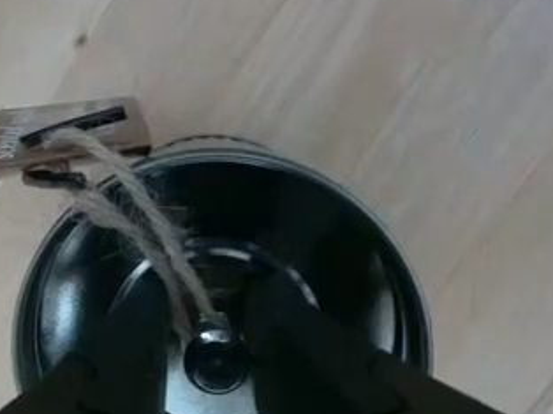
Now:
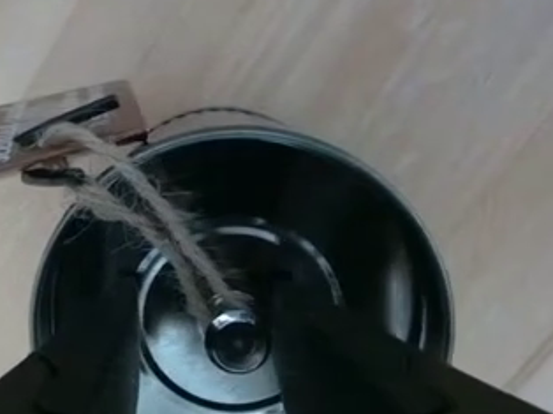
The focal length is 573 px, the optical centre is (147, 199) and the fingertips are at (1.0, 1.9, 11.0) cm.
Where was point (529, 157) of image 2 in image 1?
[522, 205]
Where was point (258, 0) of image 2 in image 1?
[252, 52]
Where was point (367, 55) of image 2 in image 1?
[360, 104]
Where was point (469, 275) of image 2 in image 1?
[468, 319]
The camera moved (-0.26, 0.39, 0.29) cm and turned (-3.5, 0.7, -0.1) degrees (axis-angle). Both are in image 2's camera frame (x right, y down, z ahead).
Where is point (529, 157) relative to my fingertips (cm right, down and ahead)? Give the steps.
Same point in image 1: (522, 205)
Lens distortion: small
With the camera's turn undone = (522, 205) rotated by (3.5, -0.7, 0.1) degrees = (513, 171)
Parallax in x = 513 - 529 = -16 px
Pixels from centre = 513 - 147 = 366 px
Depth = (focal length × move right - pixels from centre × move ahead) / parallax = (573 × (-0.26) - 366 × 0.29) / (-16) = (-148.98 - 106.14) / (-16) = -255.12 / (-16) = 15.9 cm
Right of the camera = (x - centre x) × depth / focal length = (529 - 147) × 15.9 / 573 = 10.6 cm
Down from the camera = (y - centre y) × depth / focal length = (157 - 199) × 15.9 / 573 = -1.2 cm
Offset = (right, down, depth) - fingertips = (10.6, -1.2, 15.9) - (1.0, 1.9, 11.0) = (9.6, -3.1, 4.9) cm
Would the fingertips close on that exact spot? no
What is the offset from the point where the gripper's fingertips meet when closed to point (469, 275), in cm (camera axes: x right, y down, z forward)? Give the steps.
Same point in image 1: (468, 319)
Lens distortion: small, but the parallax is too slight for a reliable depth
Depth by eye ≈ 17.5 cm
Right of the camera = (x - centre x) × depth / focal length = (469 - 147) × 17.5 / 573 = 9.8 cm
Down from the camera = (y - centre y) × depth / focal length = (275 - 199) × 17.5 / 573 = 2.3 cm
Offset = (right, down, depth) - fingertips = (9.8, 2.3, 17.5) - (1.0, 1.9, 11.0) = (8.8, 0.4, 6.5) cm
Would the fingertips close on that exact spot? no
